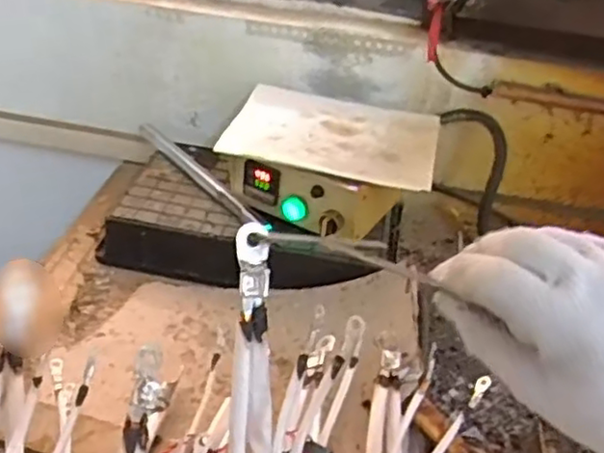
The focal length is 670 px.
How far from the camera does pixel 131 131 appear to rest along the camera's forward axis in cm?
107.4

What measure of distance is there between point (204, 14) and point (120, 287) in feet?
1.275

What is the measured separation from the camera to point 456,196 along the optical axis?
3.344 ft

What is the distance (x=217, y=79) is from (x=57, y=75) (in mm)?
261

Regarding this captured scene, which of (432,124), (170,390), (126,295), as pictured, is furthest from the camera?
(432,124)

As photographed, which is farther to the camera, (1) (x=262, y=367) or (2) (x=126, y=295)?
(2) (x=126, y=295)

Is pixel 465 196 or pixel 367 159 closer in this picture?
pixel 367 159

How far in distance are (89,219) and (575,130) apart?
0.682 metres

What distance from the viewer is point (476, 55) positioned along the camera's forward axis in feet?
2.969

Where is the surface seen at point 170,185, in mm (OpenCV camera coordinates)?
(-178, -55, 908)

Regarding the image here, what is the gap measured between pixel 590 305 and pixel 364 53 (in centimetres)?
69.5

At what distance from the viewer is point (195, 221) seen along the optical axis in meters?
0.834

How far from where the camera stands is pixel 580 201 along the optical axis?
1.070m

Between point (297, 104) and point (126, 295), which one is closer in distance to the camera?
point (126, 295)

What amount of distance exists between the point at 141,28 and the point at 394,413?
25.34 inches

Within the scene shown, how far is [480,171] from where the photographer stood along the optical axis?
1004 millimetres

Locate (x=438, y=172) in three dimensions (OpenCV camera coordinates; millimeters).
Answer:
(210, -84, 1036)

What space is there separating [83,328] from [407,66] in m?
0.533

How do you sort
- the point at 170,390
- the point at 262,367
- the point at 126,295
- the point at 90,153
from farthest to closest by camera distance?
the point at 90,153 → the point at 126,295 → the point at 170,390 → the point at 262,367

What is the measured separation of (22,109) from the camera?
3.599ft

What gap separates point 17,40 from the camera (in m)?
1.011

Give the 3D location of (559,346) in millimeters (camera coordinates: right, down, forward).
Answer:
(104, 49, 273)

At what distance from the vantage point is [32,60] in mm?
1032
